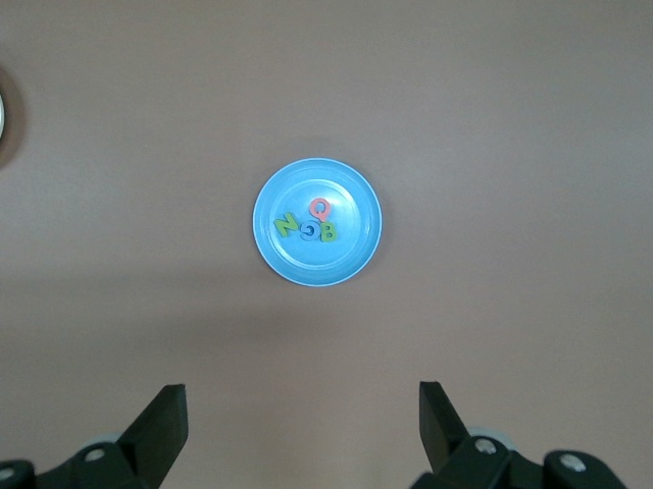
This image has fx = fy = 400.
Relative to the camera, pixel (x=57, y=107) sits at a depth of 0.610 metres.
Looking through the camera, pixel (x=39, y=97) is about 0.609 metres away.
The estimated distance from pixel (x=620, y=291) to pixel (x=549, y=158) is 0.251 metres.
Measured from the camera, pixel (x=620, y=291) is 0.641 metres away.
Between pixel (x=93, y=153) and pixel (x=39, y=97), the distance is 0.117 metres.
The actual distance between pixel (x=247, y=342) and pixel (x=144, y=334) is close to 0.169 metres.
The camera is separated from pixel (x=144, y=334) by 0.643 metres.
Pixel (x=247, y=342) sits 0.645 metres from the camera.
